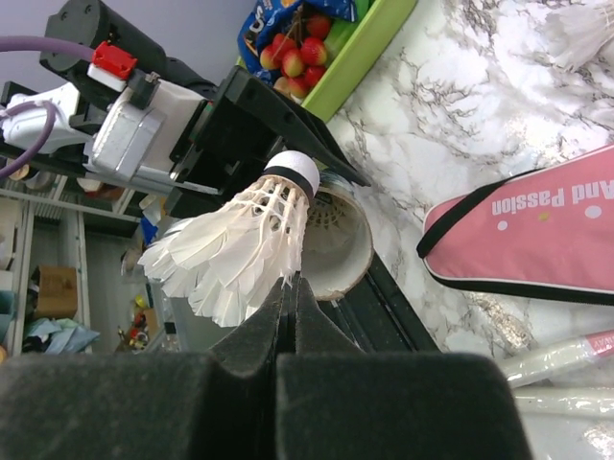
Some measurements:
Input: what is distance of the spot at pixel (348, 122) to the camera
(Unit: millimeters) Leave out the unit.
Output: 613
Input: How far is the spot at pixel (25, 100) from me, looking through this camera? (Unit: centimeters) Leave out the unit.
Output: 44.0
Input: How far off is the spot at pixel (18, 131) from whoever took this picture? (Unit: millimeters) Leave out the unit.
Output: 436
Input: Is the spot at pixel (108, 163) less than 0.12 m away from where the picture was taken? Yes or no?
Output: No.
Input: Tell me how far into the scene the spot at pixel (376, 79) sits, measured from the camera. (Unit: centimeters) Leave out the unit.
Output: 58.6
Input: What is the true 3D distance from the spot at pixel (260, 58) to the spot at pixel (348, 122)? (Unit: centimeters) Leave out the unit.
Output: 18.6
